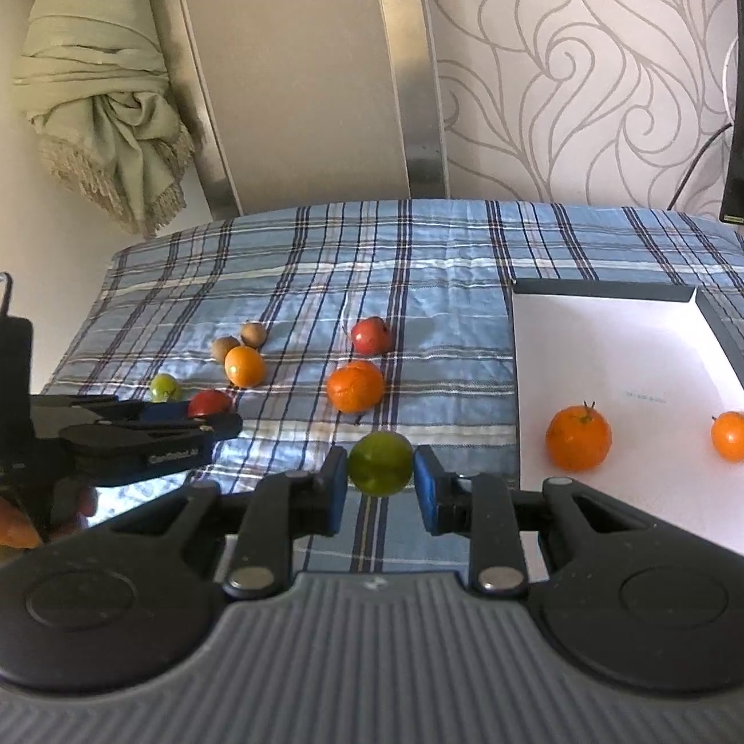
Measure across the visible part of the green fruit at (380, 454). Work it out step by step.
True size ~ 2.4 cm
Edges: (379, 497), (381, 431)
Size in the image = sqrt((381 - 379)**2 + (497 - 431)**2) = 66 px
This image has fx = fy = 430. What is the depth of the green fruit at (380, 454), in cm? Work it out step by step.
Depth = focal length * true size / size in the image = 430 * 2.4 / 66 = 15.6 cm
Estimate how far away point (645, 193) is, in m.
0.56
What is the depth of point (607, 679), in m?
0.03
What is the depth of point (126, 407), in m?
0.25
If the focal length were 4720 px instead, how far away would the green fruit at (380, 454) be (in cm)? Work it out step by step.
Depth = focal length * true size / size in the image = 4720 * 2.4 / 66 = 171.6 cm
